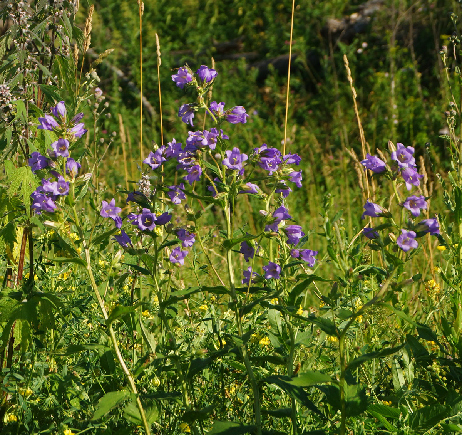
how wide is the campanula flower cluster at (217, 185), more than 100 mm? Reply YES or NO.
YES
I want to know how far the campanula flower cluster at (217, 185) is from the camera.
119.3 cm
